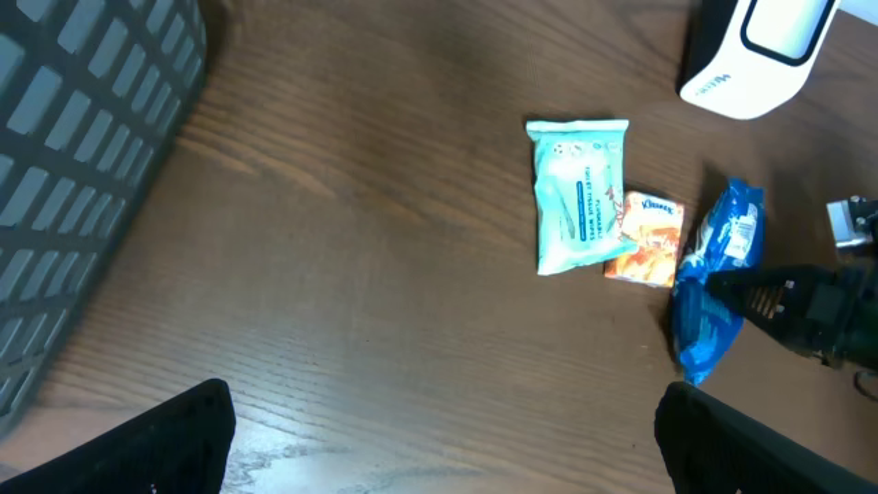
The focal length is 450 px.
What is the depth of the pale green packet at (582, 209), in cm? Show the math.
Real size ≈ 12.2 cm
Opposite edges: (576, 122), (587, 264)
Size in pixels = √((587 − 576)² + (264 − 122)²) = 142 px
Distance = focal length × real size ÷ size in pixels = 450 × 12.2 ÷ 142 = 38.7 cm
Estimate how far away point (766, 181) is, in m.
0.45
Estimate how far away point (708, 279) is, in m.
0.38
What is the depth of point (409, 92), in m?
0.37
